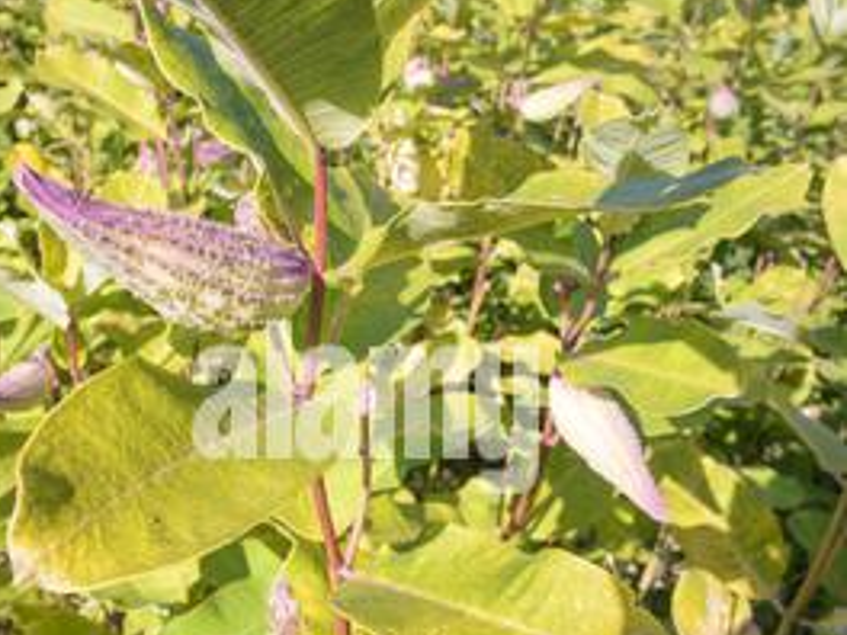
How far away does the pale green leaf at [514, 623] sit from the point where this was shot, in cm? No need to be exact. Approximately 58cm
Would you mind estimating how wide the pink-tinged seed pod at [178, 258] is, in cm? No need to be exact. Approximately 3cm
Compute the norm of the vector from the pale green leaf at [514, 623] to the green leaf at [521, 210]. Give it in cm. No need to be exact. Approximately 16cm
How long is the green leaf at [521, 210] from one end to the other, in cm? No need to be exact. Approximately 13cm
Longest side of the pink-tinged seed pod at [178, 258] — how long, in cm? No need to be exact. Approximately 9cm
